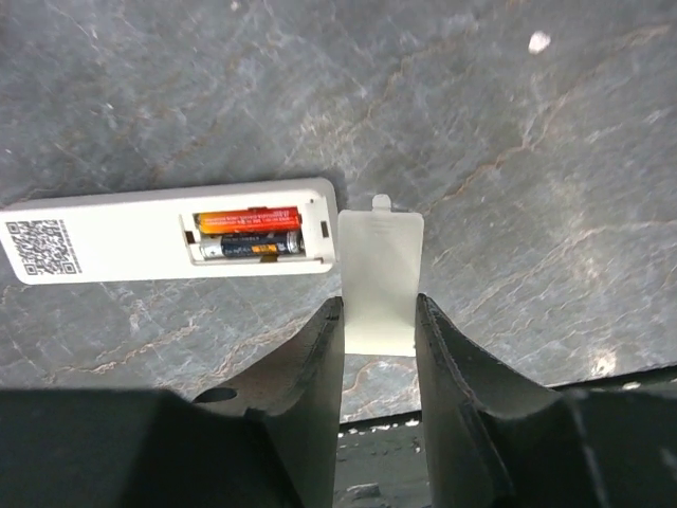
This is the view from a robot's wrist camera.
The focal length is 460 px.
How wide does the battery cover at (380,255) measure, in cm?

My estimate is 2.3 cm.

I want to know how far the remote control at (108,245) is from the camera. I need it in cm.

Looks like 19.2 cm.

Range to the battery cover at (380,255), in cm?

13.5 cm from the camera.

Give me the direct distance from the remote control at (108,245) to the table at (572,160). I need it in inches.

7.6 in

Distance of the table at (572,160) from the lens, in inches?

That's 6.9 in.

